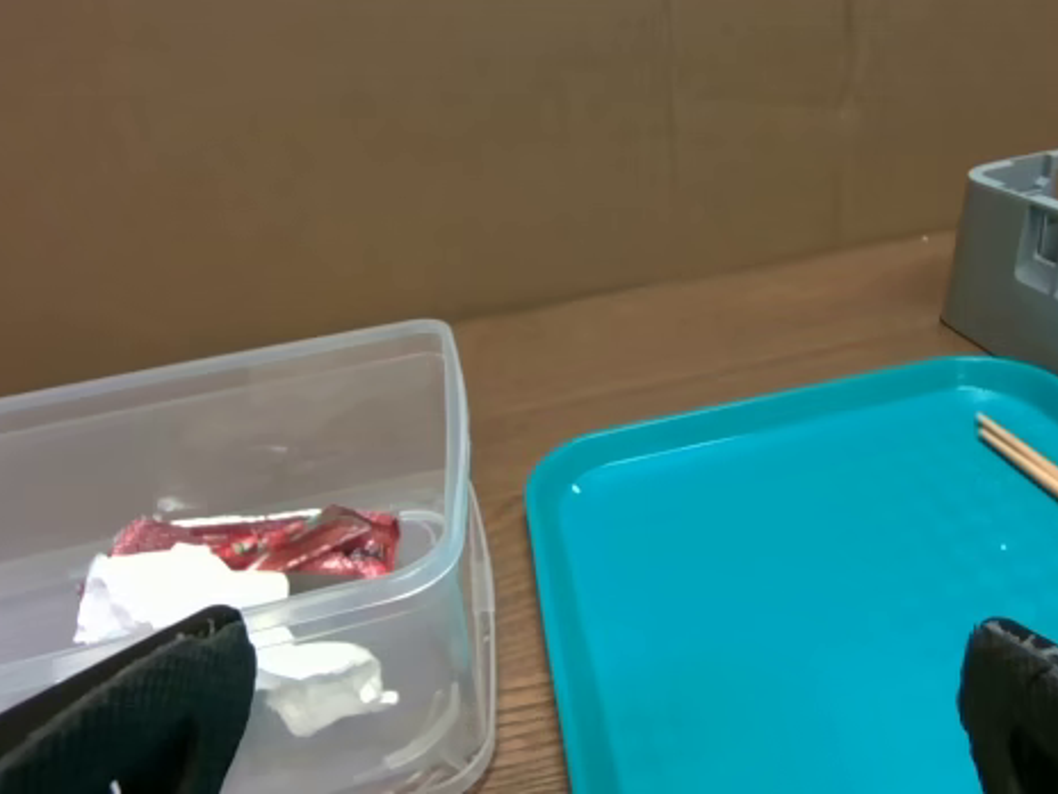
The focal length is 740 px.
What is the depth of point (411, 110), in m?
0.526
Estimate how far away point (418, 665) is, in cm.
22.5
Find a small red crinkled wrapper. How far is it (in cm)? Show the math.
Location: (338, 541)
Opposite edges: (128, 526), (396, 545)
Size in pixels = √((396 - 128)² + (545 - 526)²) = 269 px
Real size ≈ 11.3 cm
Distance from the camera = focal length · real size / size in pixels = 740 · 11.3 / 269 = 31.1 cm
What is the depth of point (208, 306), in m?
0.568
